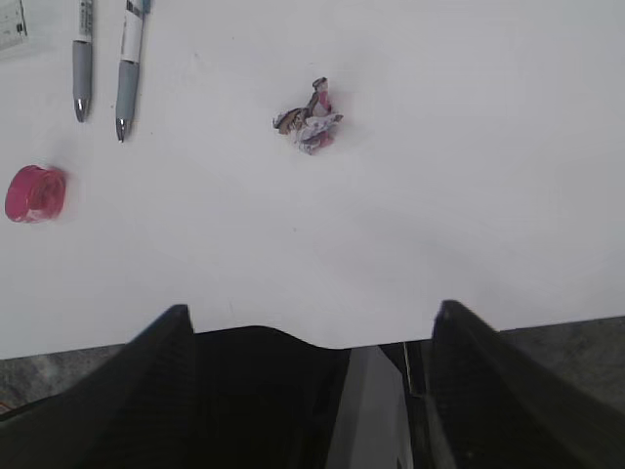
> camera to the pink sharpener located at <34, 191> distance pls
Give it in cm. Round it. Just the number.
33
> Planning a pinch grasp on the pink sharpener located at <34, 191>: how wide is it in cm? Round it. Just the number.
4
